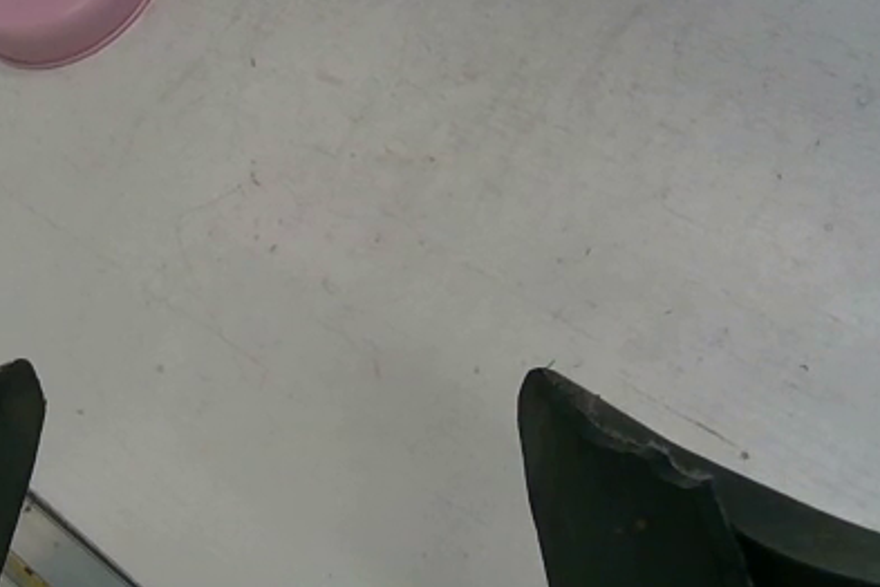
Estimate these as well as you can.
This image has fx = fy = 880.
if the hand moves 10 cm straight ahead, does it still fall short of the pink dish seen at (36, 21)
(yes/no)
yes

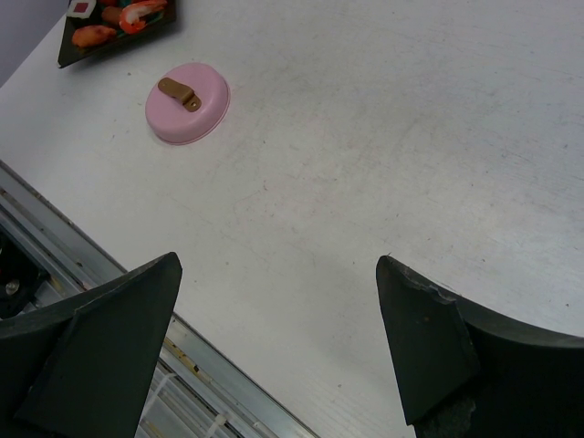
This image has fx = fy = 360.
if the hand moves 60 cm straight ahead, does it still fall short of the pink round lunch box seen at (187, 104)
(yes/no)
no

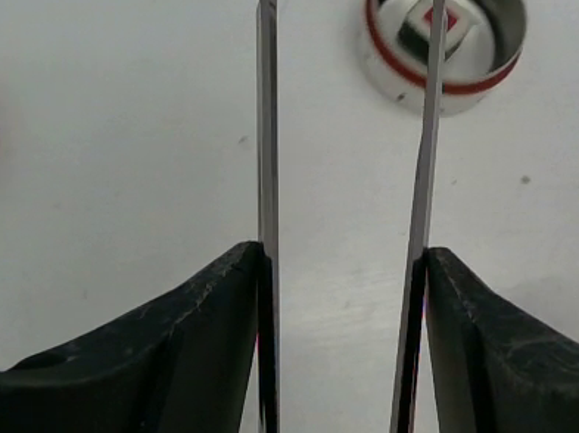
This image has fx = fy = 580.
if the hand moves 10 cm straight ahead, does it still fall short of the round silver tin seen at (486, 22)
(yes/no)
yes

